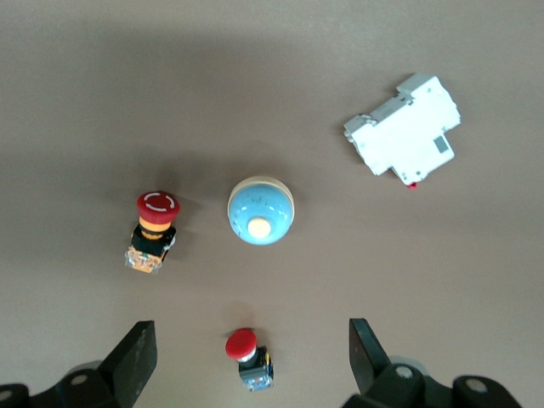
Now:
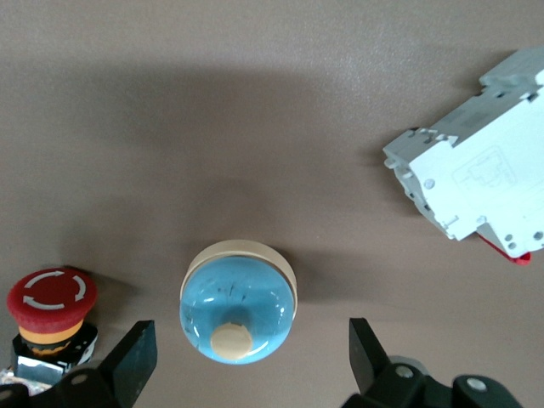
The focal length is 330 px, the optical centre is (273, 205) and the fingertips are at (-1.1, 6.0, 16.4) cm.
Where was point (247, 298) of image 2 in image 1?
[268, 205]
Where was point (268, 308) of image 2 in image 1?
[278, 211]
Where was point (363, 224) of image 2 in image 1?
[332, 168]
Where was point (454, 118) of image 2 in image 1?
[381, 109]
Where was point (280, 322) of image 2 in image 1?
[285, 219]
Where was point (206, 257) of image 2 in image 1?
[243, 185]
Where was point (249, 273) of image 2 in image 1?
[268, 192]
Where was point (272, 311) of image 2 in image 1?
[281, 213]
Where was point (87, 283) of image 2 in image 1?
[174, 200]
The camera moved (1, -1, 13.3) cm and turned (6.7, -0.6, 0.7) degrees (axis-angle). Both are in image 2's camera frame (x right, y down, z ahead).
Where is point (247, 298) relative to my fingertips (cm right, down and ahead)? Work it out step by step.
Same point in image 1: (268, 205)
Lens distortion: small
Corrected for the turn = (268, 205) rotated by (-6.7, 0.6, -0.7) degrees = (272, 244)
Shift in y = 244 - 298 = -54 px
Pixels from centre = 244 - 205 = 39 px
Depth = (focal length * move down - pixels from centre * move ahead) / shift = (330 * (-1) - 39 * 13.3) / (-54) = (-330 - 518.7) / (-54) = -848.7 / (-54) = 15.7 cm
Right of the camera = (x - centre x) * depth / focal length = (247 - 273) * 15.7 / 330 = -1.2 cm
Down from the camera = (y - centre y) * depth / focal length = (298 - 205) * 15.7 / 330 = 4.4 cm
Offset = (right, down, depth) - fingertips = (-1.2, 4.4, 15.7) - (-1.1, 6.0, 16.4) = (-0.1, -1.6, -0.7) cm
Between the fingers? maybe
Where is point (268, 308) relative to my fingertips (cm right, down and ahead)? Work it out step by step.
Same point in image 1: (278, 211)
Lens distortion: small
Corrected for the turn = (278, 211) rotated by (-6.7, 0.6, -0.7) degrees = (282, 250)
Shift in y = 250 - 308 = -58 px
Pixels from centre = 250 - 205 = 45 px
Depth = (focal length * move down - pixels from centre * move ahead) / shift = (330 * (-1) - 45 * 13.3) / (-58) = (-330 - 598.5) / (-58) = -928.5 / (-58) = 16.0 cm
Right of the camera = (x - centre x) * depth / focal length = (268 - 273) * 16.0 / 330 = -0.2 cm
Down from the camera = (y - centre y) * depth / focal length = (308 - 205) * 16.0 / 330 = 5.0 cm
Offset = (right, down, depth) - fingertips = (-0.2, 5.0, 16.0) - (-1.1, 6.0, 16.4) = (0.9, -1.0, -0.4) cm
Between the fingers? yes
